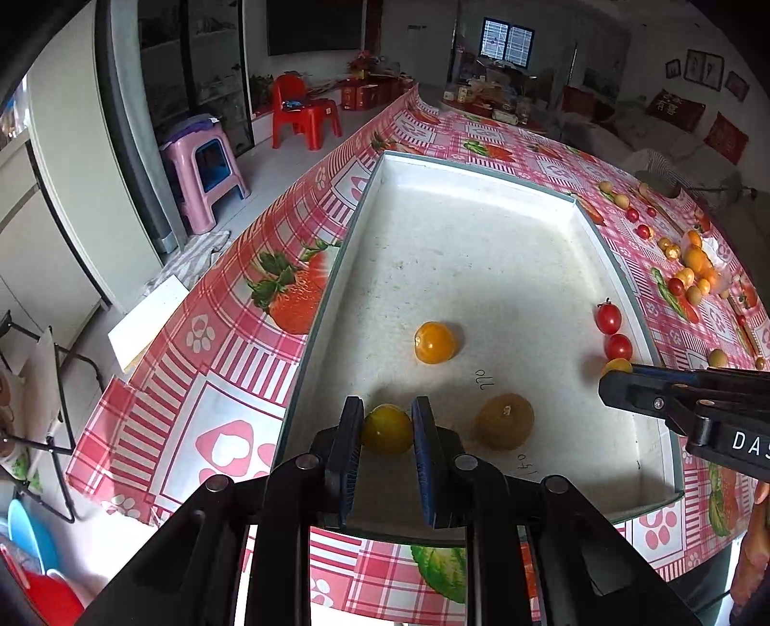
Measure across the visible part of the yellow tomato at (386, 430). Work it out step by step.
Real size ≈ 2.1 cm
Edges: (386, 403), (386, 455)
Apparent size = 455 - 403 = 52 px
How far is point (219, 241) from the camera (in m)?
1.057
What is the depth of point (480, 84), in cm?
148.4
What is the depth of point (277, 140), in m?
1.640
